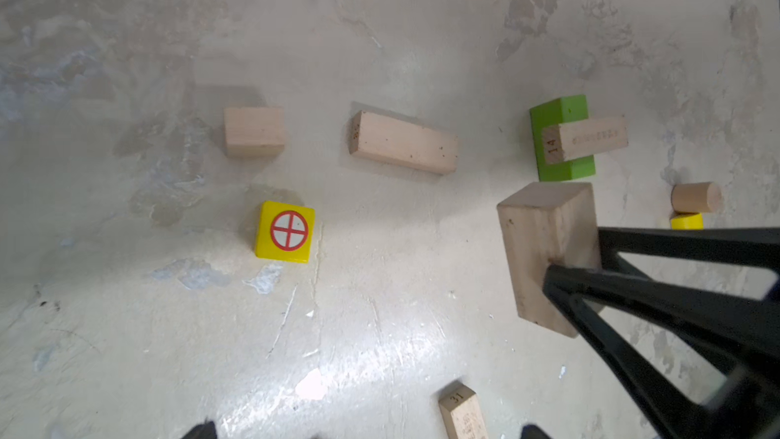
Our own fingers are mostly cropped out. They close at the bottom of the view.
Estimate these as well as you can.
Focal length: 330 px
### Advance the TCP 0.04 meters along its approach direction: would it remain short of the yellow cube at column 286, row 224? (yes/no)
Yes.

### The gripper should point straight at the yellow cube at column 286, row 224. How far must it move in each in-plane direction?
Left: 0.043 meters / up: 0.003 meters.

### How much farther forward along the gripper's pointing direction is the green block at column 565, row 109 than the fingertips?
0.203 meters.

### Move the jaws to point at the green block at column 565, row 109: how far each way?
Right: 0.157 meters / up: 0.045 meters.

